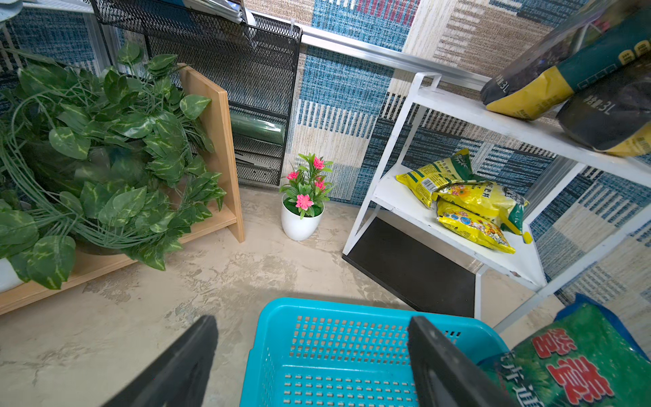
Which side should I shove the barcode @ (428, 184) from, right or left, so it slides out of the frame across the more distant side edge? right
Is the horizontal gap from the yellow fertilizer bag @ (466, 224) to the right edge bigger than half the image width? no
